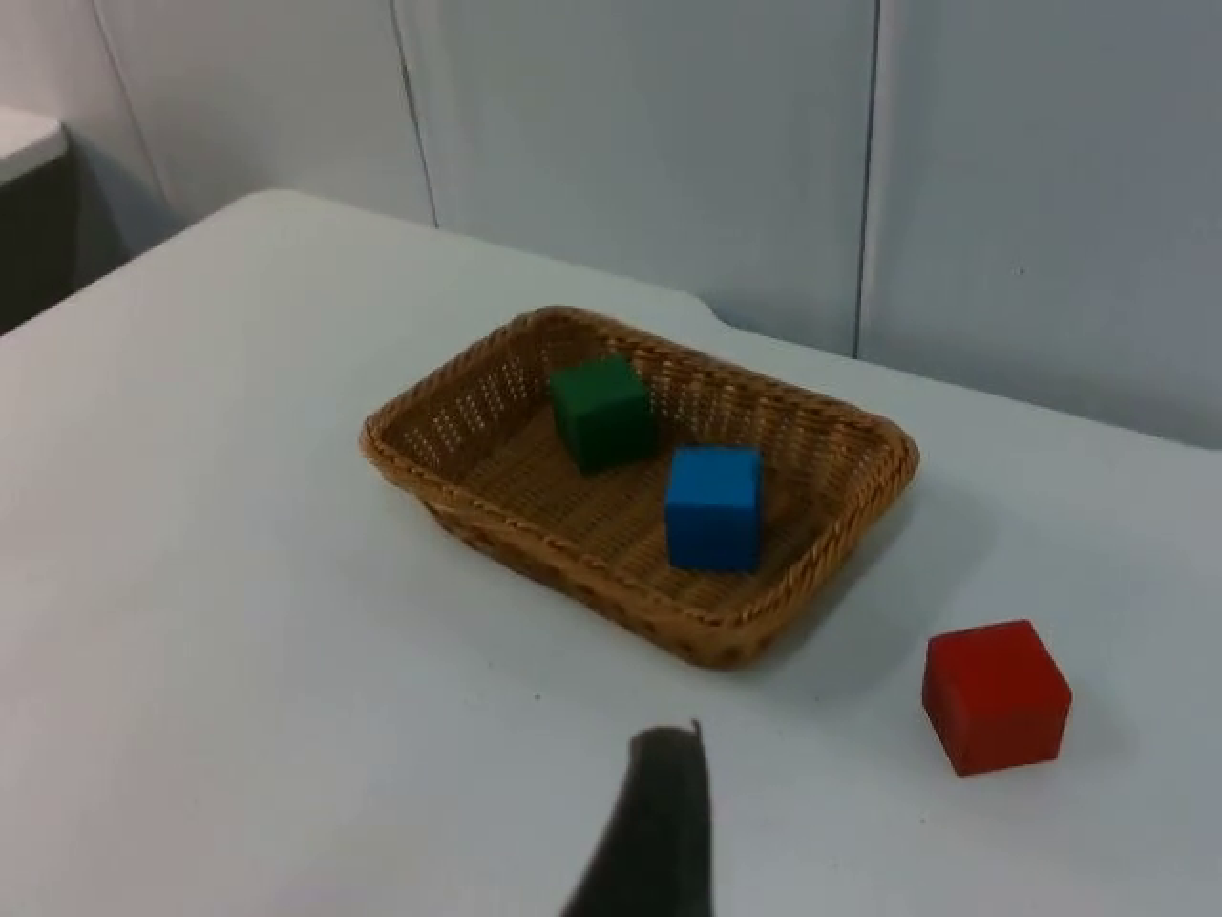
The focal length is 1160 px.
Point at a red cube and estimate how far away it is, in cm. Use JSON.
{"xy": [993, 694], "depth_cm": 53.1}
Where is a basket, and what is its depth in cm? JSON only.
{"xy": [575, 554], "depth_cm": 60.1}
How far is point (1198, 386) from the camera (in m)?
0.733
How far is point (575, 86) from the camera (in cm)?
85.8
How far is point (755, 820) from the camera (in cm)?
54.8
